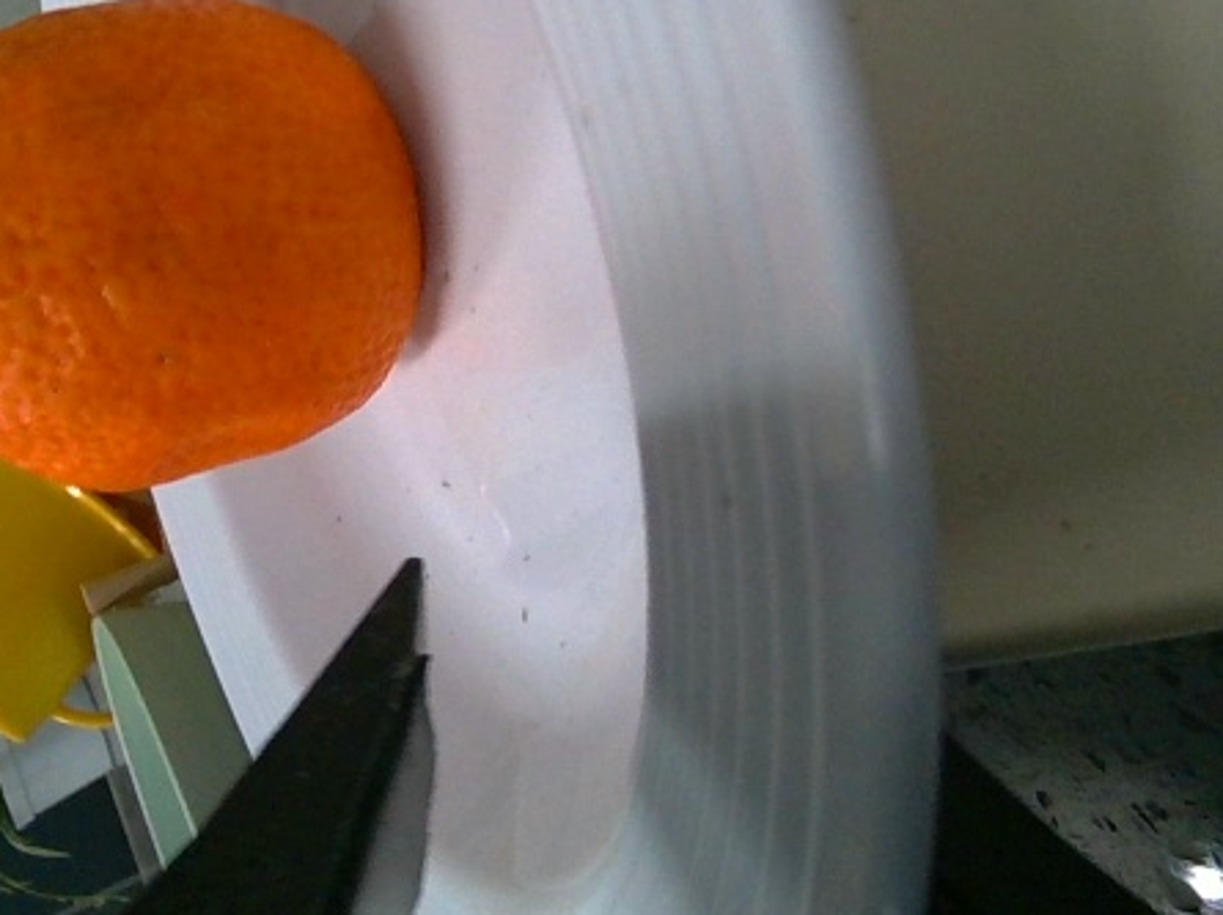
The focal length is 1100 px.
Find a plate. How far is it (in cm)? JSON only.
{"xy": [595, 627], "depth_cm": 15.1}
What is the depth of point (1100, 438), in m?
0.076
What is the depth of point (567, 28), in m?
0.072
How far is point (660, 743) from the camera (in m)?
0.088
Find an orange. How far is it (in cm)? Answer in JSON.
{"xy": [155, 229], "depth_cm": 13.2}
